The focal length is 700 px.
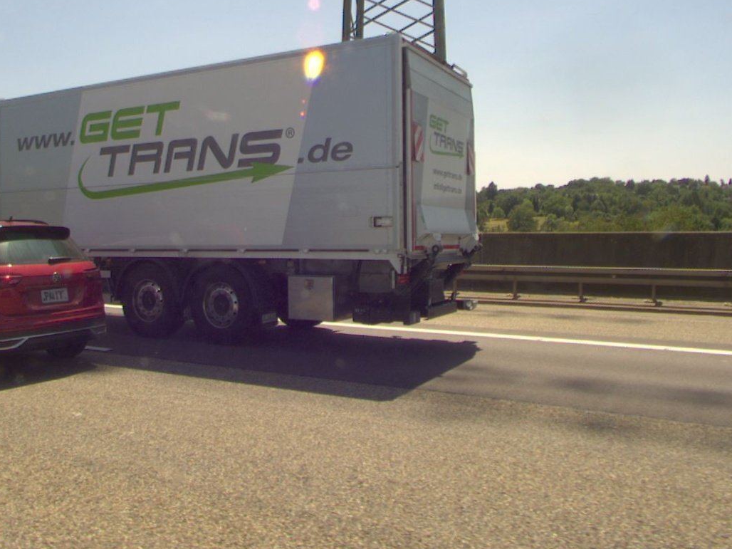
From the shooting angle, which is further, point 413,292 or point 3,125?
point 3,125

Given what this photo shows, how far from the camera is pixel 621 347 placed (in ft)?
33.4

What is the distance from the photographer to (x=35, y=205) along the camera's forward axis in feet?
34.9

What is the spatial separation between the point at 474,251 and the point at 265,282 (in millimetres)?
2872

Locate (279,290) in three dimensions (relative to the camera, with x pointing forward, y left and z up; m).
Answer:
(11.11, 1.40, -0.23)

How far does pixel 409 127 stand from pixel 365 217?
1121 millimetres

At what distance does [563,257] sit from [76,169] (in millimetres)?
10535

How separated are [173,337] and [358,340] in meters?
2.65

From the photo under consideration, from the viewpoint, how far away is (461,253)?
32.1 ft

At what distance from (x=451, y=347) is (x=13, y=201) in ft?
24.2

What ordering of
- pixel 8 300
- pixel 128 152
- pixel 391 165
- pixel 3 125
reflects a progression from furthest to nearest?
1. pixel 3 125
2. pixel 128 152
3. pixel 391 165
4. pixel 8 300

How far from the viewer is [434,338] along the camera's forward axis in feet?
34.0

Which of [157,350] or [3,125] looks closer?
[157,350]

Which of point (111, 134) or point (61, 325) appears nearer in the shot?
point (61, 325)

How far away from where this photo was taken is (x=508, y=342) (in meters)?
10.1

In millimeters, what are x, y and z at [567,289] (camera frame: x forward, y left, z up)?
(16002, -4360, -287)

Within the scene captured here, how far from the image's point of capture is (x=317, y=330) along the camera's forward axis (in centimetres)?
1106

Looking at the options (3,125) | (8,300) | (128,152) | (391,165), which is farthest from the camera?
(3,125)

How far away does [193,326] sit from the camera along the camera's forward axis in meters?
11.2

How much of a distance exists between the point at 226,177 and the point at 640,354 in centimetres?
567

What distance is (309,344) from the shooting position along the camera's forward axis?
9438 millimetres

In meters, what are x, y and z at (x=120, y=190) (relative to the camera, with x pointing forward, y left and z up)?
(9.84, 3.59, 1.17)

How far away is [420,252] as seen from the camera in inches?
333
